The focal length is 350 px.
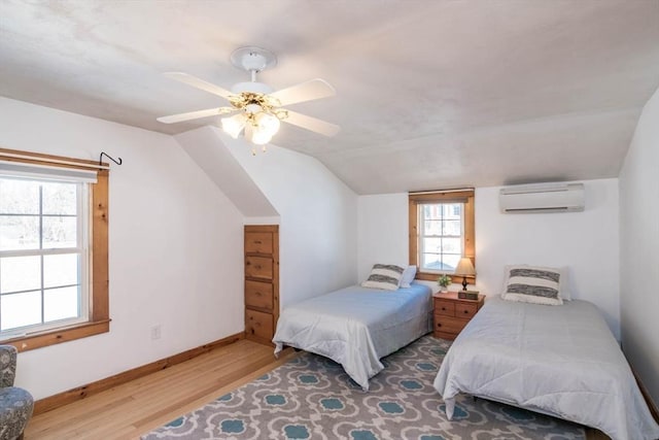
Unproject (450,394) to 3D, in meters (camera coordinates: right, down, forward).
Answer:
(0.84, 1.21, 2.40)

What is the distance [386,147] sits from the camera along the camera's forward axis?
3.82 m

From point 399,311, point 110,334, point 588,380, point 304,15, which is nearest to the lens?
point 304,15

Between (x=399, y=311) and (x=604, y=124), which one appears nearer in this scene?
(x=604, y=124)

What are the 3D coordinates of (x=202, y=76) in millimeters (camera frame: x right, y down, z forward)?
(-768, -865, 2086)

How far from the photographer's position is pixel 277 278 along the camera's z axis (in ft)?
12.9

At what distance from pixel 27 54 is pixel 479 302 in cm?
438

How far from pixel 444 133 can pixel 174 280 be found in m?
3.06

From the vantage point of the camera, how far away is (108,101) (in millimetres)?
2533

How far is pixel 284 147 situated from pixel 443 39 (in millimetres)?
2525

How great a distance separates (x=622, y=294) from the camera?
349cm

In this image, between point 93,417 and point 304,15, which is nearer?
point 304,15

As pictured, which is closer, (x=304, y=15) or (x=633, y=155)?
(x=304, y=15)

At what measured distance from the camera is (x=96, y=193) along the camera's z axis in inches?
116

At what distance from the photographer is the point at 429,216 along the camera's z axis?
487 centimetres

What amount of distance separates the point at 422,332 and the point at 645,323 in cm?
209

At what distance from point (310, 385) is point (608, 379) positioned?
2.10 m

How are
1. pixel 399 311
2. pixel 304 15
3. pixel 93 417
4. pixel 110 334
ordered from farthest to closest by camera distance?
pixel 399 311
pixel 110 334
pixel 93 417
pixel 304 15

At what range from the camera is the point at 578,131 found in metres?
3.04

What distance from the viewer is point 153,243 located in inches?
132

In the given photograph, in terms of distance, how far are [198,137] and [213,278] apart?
1.57 m

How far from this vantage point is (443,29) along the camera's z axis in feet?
5.27

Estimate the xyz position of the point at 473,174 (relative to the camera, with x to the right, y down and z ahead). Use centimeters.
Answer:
(169, -53, 407)
